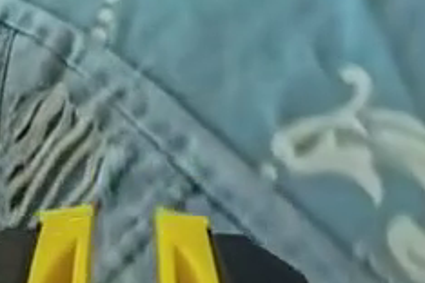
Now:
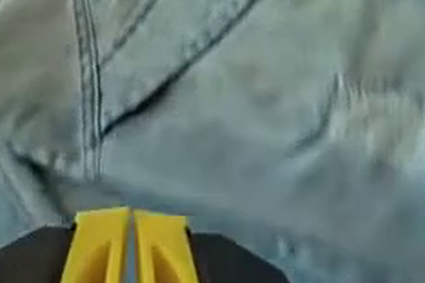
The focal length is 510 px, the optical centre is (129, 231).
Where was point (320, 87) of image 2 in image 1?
out of view
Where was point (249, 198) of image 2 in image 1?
out of view
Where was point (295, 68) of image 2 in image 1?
out of view
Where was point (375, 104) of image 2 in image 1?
out of view
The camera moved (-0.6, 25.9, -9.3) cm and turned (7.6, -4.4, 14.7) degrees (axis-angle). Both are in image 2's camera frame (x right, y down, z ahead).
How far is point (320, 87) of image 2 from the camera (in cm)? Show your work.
Same point in image 1: out of view, so can't triangulate
Depth ≈ 29.6 cm
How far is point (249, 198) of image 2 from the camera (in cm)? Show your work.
Same point in image 1: out of view, so can't triangulate
Depth ≈ 28.8 cm
